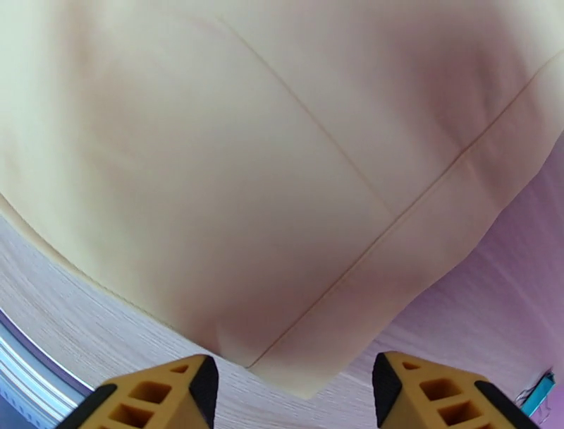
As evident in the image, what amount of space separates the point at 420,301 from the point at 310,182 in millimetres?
75

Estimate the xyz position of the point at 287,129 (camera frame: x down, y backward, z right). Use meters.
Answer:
(-0.029, -0.091, -0.002)

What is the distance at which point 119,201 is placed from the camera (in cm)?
9.2

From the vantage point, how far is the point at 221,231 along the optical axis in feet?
0.326

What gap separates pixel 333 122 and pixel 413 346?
0.364ft

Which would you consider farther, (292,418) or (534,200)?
(292,418)

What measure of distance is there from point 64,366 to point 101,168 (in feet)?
0.412

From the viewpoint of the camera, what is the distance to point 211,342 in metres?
0.114

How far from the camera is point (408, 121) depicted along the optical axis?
3.62 inches

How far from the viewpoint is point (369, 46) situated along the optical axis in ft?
0.274

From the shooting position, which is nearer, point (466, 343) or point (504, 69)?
point (504, 69)

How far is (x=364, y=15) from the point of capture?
0.260ft

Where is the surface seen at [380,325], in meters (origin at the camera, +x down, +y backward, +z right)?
(0.045, -0.121, 0.038)

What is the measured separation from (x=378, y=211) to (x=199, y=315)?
7.8cm

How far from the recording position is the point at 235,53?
0.082m

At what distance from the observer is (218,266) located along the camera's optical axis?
103 millimetres

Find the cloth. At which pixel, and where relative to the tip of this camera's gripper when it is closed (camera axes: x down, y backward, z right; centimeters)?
(246, 177), offset (-6.3, -0.5, -1.7)

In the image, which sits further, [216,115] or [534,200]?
[534,200]
